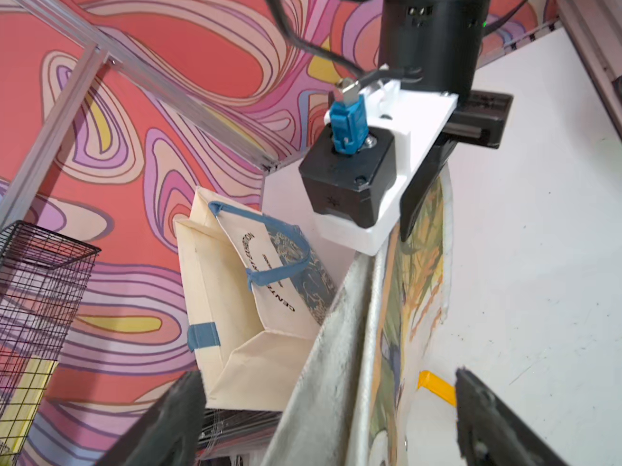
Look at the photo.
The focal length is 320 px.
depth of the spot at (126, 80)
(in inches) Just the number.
27
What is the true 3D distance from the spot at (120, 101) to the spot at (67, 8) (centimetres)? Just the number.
17
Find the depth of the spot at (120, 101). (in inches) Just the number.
26
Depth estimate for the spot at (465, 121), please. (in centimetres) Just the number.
17
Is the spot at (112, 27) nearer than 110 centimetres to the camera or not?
Yes.
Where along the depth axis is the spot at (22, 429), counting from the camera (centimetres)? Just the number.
34
